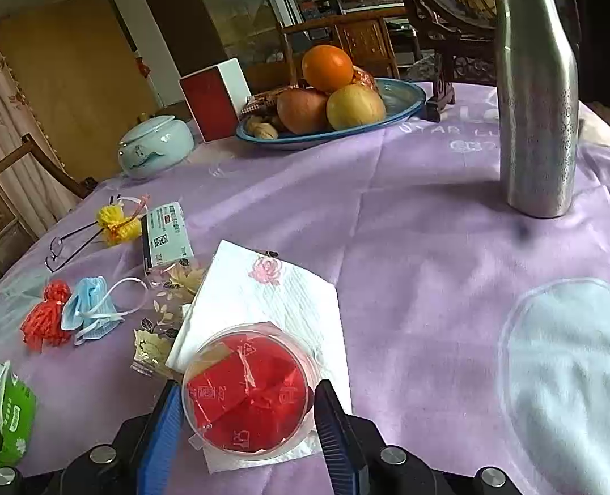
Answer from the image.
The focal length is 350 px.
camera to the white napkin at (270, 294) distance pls Approximately 0.179 m.
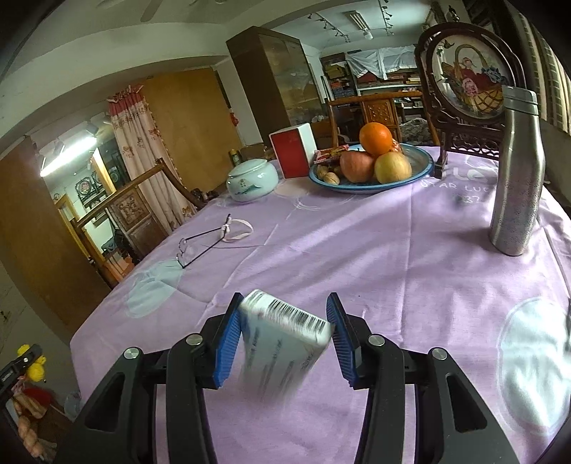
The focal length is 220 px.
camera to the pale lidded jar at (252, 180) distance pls Approximately 0.515 m.
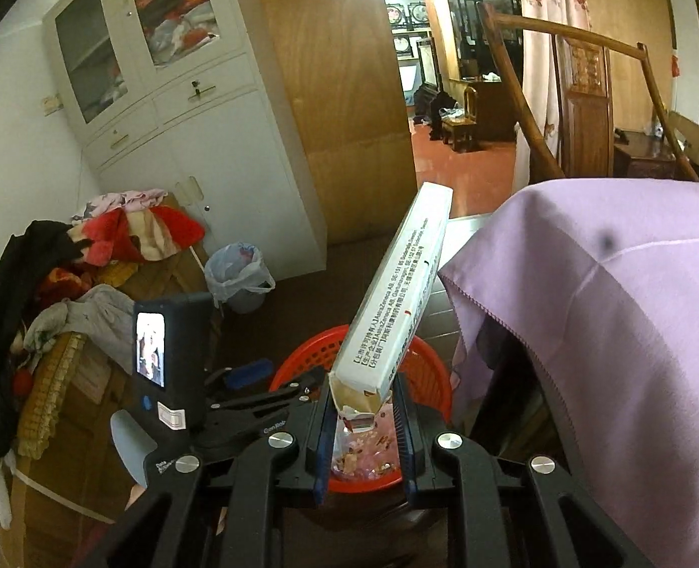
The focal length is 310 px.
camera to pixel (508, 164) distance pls Approximately 2.253 m.
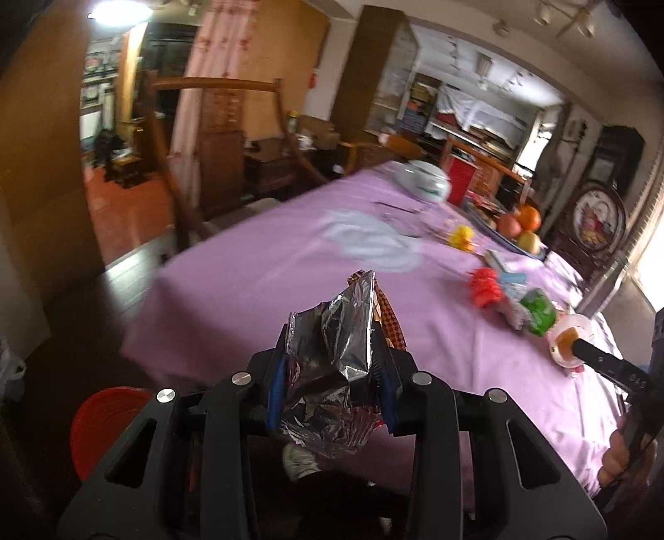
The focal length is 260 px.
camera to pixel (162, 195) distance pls Approximately 2.032 m.
